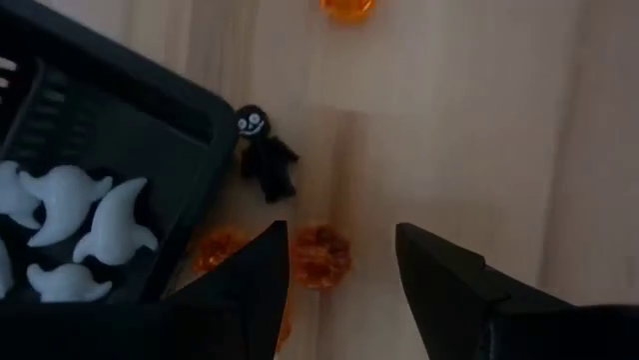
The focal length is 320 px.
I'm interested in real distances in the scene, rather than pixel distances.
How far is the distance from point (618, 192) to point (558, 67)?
0.050 meters

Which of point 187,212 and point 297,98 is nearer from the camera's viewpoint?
point 187,212

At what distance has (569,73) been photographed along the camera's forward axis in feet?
0.381

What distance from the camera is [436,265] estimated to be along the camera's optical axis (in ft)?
0.260

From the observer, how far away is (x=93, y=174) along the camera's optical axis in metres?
0.120

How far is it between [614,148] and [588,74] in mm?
28

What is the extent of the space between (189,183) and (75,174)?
0.127 ft

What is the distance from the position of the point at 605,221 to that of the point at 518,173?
36mm

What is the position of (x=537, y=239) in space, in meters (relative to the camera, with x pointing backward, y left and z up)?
(-0.118, -0.079, -0.021)

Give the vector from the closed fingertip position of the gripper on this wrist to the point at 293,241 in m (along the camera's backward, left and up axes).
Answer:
(-0.012, 0.021, -0.003)

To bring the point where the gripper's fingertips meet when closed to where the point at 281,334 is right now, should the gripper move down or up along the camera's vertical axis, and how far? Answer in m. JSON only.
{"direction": "down", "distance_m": 0.038}

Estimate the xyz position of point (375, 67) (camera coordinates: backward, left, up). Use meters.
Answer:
(-0.119, -0.020, 0.043)

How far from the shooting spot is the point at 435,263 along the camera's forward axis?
8.0 cm

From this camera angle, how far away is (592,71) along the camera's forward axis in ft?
0.380

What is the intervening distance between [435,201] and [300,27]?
82mm

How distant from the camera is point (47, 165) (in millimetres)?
120

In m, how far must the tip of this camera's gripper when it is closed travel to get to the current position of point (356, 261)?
0.016

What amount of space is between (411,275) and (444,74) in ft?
0.241

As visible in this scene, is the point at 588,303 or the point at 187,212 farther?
the point at 588,303

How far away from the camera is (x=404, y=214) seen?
4.72 inches

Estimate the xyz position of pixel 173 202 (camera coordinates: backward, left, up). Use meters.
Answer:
(-0.120, 0.055, -0.007)

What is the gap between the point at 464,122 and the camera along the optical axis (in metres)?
0.118

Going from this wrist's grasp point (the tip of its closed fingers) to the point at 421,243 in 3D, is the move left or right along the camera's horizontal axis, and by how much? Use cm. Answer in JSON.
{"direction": "right", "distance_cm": 1.7}

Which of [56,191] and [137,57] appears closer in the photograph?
[137,57]

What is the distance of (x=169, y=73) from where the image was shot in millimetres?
69
